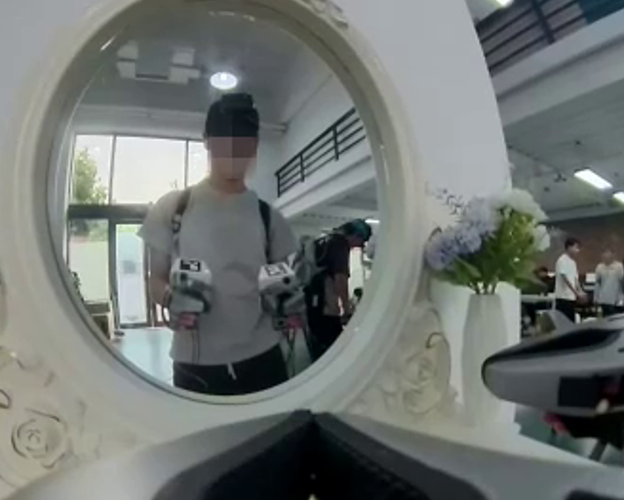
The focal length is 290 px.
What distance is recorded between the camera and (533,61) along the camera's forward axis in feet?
6.243

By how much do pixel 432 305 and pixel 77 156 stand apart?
53.4 cm

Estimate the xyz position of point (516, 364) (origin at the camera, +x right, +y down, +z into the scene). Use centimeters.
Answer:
(12.6, 6.9, 14.6)

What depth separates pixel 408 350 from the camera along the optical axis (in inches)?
15.97

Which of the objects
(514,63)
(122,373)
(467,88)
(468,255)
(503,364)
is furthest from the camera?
(514,63)

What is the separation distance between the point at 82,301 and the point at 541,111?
3133 millimetres

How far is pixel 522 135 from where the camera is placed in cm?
265.0

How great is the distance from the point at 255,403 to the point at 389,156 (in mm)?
404

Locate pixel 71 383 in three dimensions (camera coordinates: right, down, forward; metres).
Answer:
(-0.239, 0.128, 0.217)

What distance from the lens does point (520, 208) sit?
348 mm

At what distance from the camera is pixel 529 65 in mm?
1940

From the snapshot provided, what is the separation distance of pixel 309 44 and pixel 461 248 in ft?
1.275

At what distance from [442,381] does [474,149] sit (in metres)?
0.483

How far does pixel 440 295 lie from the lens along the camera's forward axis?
1.451 ft

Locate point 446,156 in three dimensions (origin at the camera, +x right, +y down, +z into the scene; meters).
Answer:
(0.249, -0.177, 0.498)

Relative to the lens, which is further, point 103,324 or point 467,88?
point 467,88

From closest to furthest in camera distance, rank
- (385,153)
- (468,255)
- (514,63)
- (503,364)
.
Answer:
(503,364), (468,255), (385,153), (514,63)

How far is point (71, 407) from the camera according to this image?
22.0 cm

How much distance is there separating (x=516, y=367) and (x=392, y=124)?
0.387 meters

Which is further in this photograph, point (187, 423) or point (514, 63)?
point (514, 63)

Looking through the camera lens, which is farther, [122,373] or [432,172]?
[432,172]

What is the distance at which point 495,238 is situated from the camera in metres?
0.375

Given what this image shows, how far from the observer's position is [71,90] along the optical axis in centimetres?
25.5
